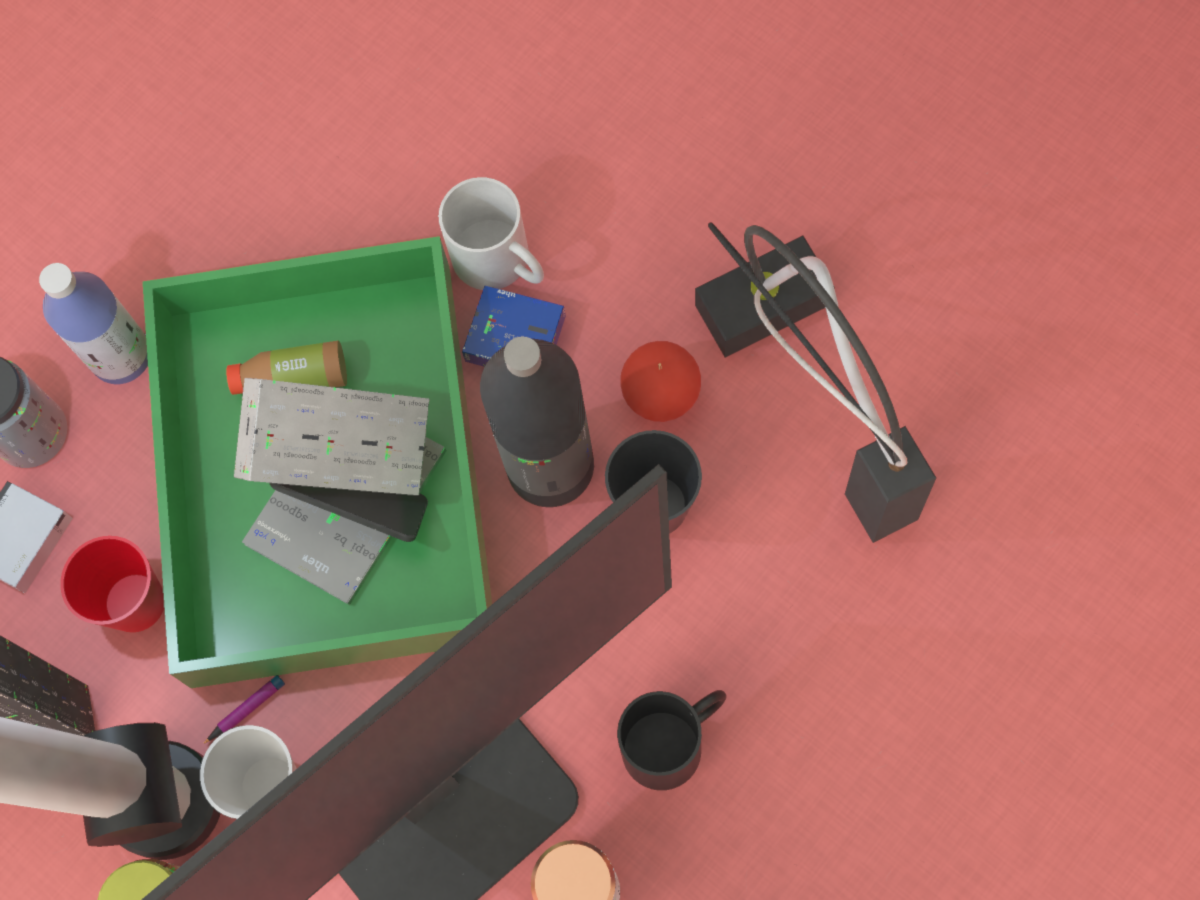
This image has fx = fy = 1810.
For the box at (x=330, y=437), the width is 0.1 m.
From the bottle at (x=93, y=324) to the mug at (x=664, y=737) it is 0.7 m.
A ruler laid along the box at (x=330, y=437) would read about 0.2 m.
